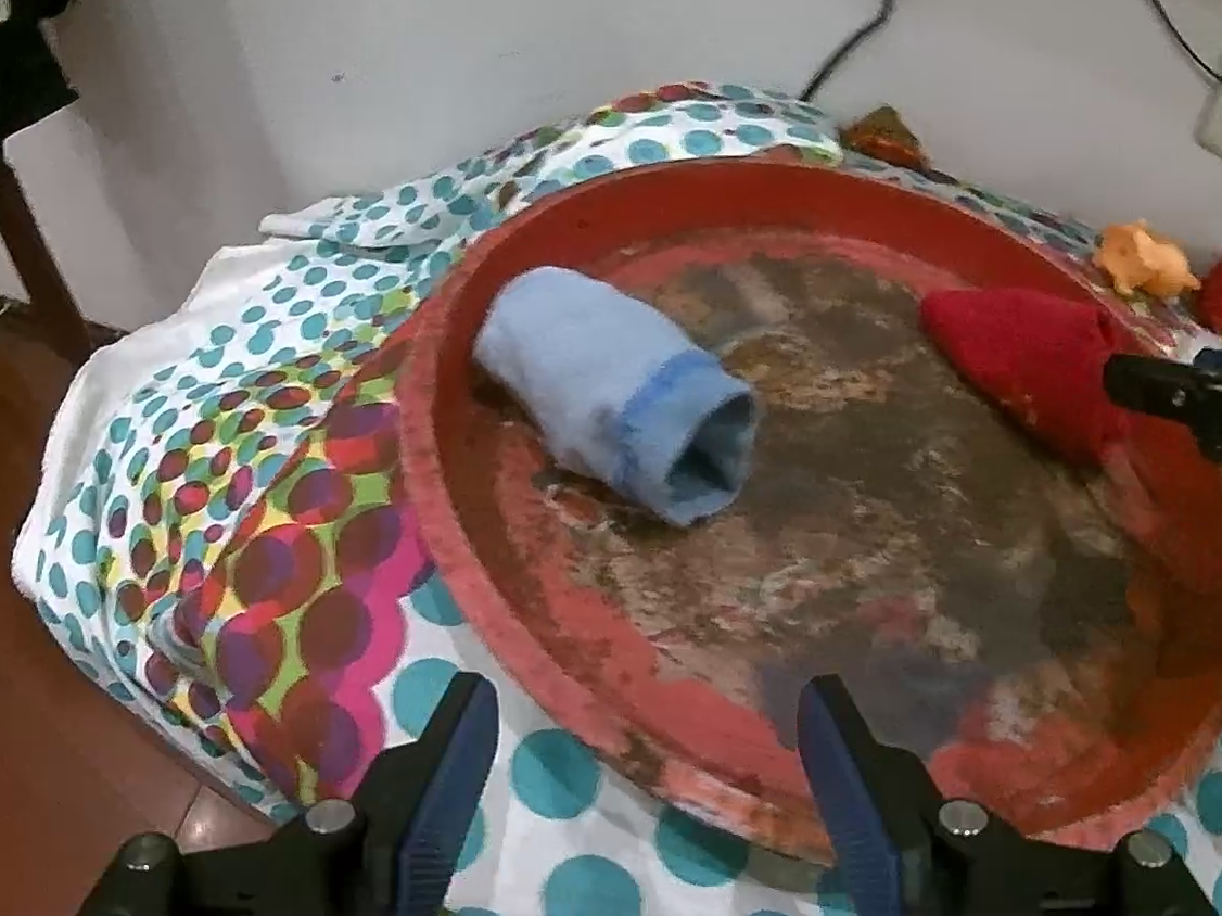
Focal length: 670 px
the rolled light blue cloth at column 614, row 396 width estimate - 5.3 centimeters
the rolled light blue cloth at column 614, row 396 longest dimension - 9.9 centimeters
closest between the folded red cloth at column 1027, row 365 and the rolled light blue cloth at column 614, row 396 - the rolled light blue cloth
